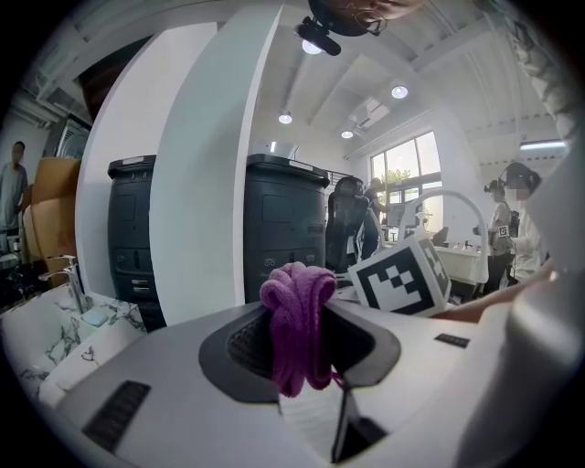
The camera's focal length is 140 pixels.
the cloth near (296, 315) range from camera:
83 mm
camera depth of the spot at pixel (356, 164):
5580 mm
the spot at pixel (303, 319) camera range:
83 mm
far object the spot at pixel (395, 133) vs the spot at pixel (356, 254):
The spot at pixel (395, 133)
